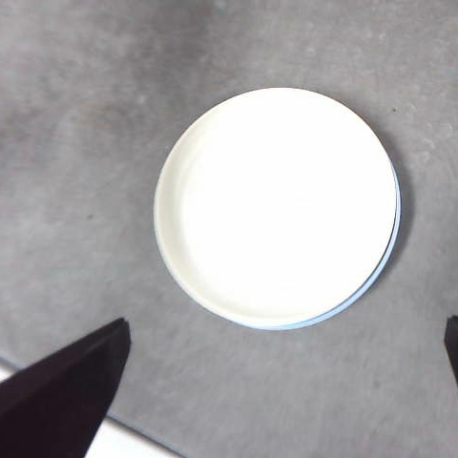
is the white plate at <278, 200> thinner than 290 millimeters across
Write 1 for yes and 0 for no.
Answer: 1
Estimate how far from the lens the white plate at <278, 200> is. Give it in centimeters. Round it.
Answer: Approx. 39 centimeters
